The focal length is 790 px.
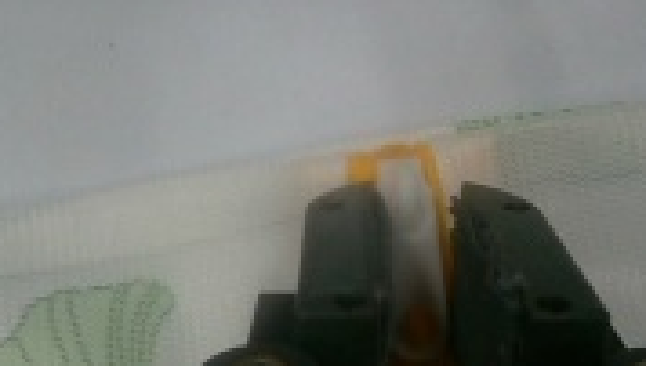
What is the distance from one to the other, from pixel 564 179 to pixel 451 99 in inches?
0.83

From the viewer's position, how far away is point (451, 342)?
0.089 m

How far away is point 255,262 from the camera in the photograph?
0.361 feet

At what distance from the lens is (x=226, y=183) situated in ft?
0.396

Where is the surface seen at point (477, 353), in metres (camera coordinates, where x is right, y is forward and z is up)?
(0.016, 0.080, -0.017)

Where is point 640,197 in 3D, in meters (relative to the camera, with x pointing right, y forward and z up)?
(0.047, 0.116, -0.002)

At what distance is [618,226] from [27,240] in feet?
0.289

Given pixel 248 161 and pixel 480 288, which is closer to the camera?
pixel 480 288

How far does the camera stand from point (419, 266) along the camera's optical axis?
9.5 centimetres

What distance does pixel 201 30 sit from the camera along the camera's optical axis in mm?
131

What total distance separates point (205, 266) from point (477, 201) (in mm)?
42

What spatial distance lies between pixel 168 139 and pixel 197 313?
0.029 meters

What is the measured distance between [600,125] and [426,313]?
4.9 cm

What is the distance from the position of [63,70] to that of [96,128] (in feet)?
0.040

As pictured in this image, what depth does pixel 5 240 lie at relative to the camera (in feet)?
0.392

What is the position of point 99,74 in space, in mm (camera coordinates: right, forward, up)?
(-36, 129, 17)

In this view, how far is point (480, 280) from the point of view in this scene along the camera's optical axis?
0.080 m

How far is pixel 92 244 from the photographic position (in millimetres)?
118

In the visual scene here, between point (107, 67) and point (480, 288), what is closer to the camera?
point (480, 288)

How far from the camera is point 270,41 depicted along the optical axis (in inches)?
5.08
